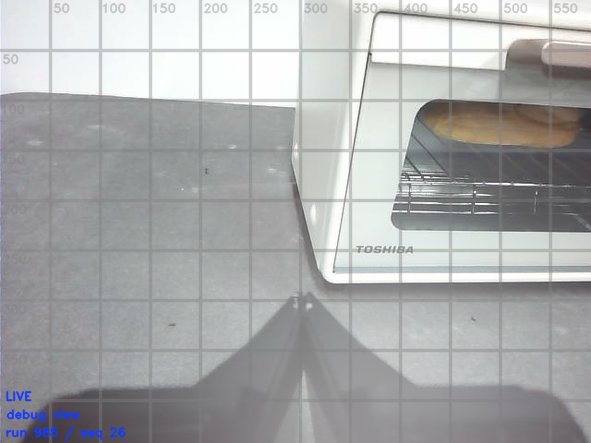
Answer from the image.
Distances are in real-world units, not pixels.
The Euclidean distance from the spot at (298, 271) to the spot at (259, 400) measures 27.7 cm.
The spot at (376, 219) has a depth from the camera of 27.3 cm.
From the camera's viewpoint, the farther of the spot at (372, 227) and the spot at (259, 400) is the spot at (372, 227).
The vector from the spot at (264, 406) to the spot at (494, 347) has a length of 26.8 cm.
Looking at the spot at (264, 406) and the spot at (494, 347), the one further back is the spot at (494, 347).
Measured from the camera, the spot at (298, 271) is 34.4 cm away.
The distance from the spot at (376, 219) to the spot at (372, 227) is 0.7 cm.
